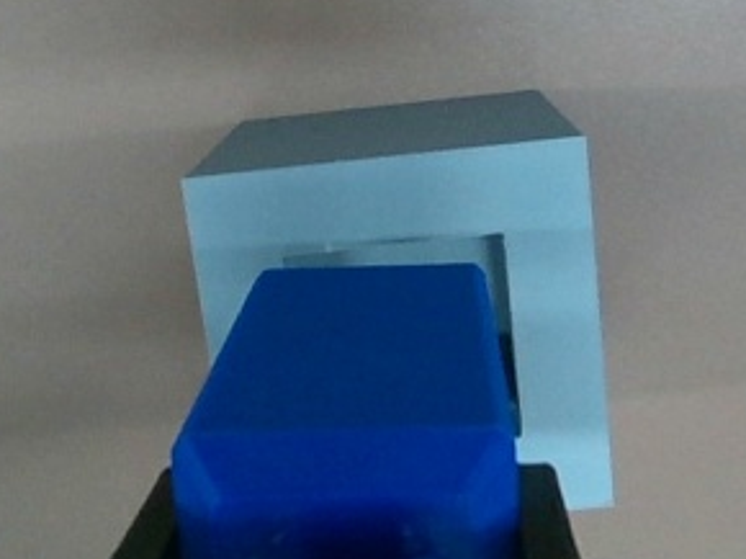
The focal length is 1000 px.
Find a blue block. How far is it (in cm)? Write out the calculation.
Location: (345, 475)
Edge pixels: (179, 515), (518, 509)
Span in the image = √((518 - 179)² + (515 - 509)²) = 339 px
Real span ≈ 4.4 cm
Depth = focal length × real span / span in the image = 1000 × 4.4 / 339 = 13.0 cm
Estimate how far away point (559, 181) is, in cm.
22.1
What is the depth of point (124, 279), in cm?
30.5
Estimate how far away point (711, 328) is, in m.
0.311
